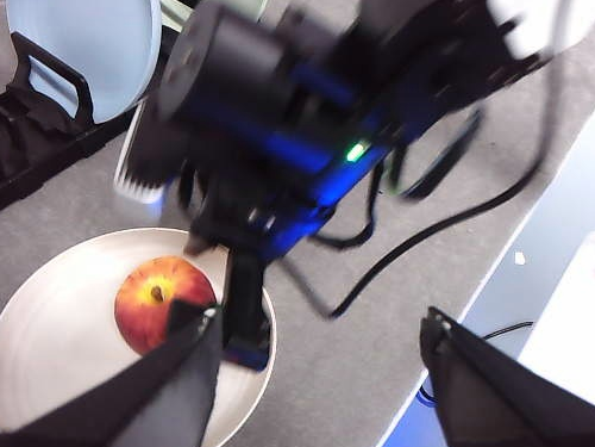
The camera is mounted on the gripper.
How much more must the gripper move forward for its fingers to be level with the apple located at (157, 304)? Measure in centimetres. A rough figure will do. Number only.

21

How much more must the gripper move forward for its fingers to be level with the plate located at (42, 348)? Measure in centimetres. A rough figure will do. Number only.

23

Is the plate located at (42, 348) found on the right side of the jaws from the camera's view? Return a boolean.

False

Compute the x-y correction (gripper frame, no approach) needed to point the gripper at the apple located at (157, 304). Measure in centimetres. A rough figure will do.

left 11, down 11

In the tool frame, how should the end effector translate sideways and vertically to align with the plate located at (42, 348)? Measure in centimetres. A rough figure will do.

left 21, down 16

